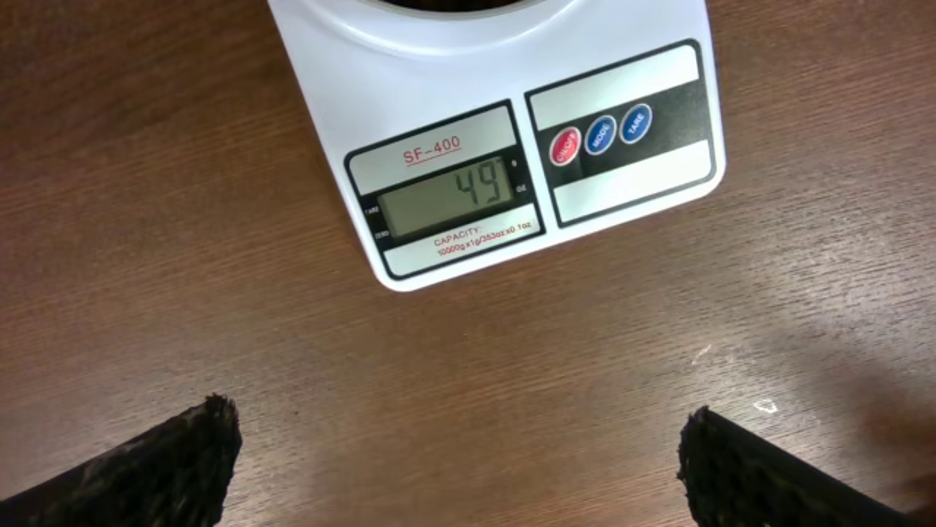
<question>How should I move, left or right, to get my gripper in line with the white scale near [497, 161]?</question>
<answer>right</answer>
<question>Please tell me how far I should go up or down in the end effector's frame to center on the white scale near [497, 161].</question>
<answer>2.6 cm up</answer>
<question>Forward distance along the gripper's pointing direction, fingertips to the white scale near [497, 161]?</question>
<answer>11.5 cm</answer>
